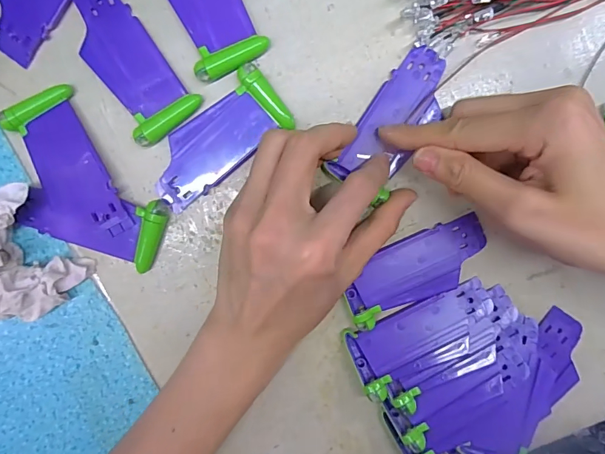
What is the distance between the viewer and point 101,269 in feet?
0.827

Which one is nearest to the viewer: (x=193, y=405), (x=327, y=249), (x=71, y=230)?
(x=327, y=249)

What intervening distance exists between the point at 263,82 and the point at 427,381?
7.86 inches

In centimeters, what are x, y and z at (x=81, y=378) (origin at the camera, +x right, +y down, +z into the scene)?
(-14.0, 9.6, 25.8)

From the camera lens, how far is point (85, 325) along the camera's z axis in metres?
0.254

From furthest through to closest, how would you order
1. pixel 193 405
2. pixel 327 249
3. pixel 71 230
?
pixel 71 230 → pixel 193 405 → pixel 327 249

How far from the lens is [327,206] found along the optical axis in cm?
19.8

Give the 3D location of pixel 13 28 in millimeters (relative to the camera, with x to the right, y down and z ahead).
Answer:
(-164, -113, 231)

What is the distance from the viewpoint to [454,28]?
23.4 cm

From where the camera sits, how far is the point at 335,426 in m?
0.266

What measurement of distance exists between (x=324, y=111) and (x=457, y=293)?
0.136 metres

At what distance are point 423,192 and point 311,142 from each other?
88 mm

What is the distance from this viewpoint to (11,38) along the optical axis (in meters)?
0.231

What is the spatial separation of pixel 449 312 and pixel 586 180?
0.108m

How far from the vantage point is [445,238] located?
0.248 meters

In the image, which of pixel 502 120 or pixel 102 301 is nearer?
pixel 502 120

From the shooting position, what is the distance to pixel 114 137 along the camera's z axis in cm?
24.2

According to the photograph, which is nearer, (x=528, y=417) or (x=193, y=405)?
(x=193, y=405)

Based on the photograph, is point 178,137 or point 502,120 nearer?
point 502,120

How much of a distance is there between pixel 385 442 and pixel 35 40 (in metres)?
0.323

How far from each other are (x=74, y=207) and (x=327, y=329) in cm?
16.7

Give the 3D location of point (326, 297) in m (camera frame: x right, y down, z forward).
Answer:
(0.012, 0.036, 0.209)

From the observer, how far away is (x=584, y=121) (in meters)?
0.175
